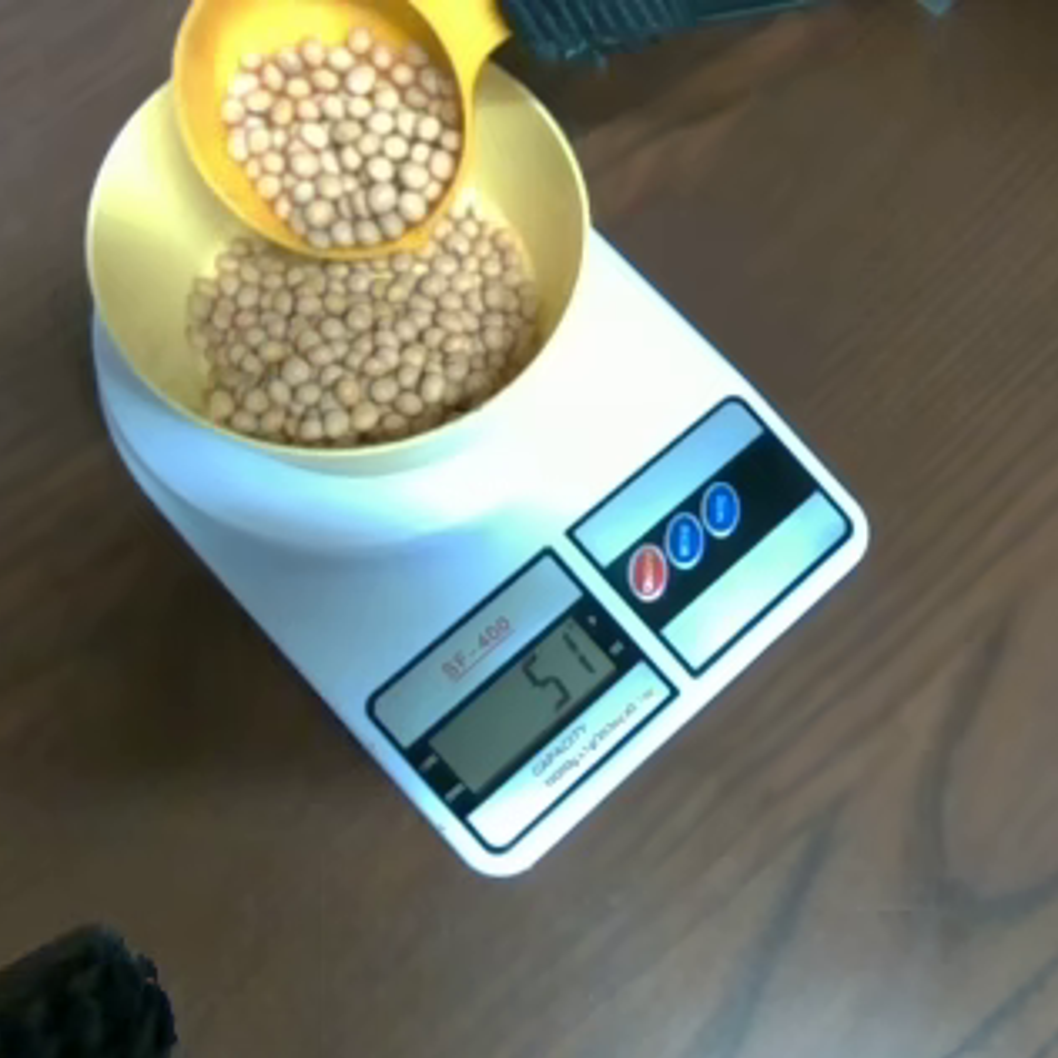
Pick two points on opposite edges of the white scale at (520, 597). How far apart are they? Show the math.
Real size ≈ 15.0 cm
Opposite edges: (270, 634), (651, 291)
Apparent size = √((651 - 270)² + (634 - 291)²) = 513 px
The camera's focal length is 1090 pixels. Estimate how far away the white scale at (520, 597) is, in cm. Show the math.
Distance from the camera = focal length · real size / apparent size = 1090 · 15.0 / 513 = 31.9 cm
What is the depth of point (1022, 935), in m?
0.309
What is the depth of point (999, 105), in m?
0.390
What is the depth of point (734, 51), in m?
0.386
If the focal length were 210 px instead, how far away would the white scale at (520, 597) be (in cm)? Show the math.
Distance from the camera = focal length · real size / apparent size = 210 · 15.0 / 513 = 6.1 cm
